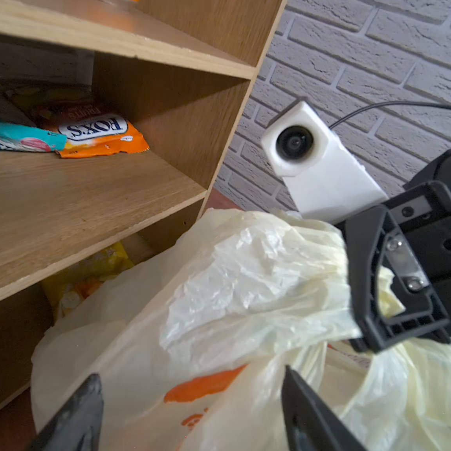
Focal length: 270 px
Is the bag at pixel (x=241, y=309) positioned less than 20 millimeters from the arm's fingertips?
Answer: No.
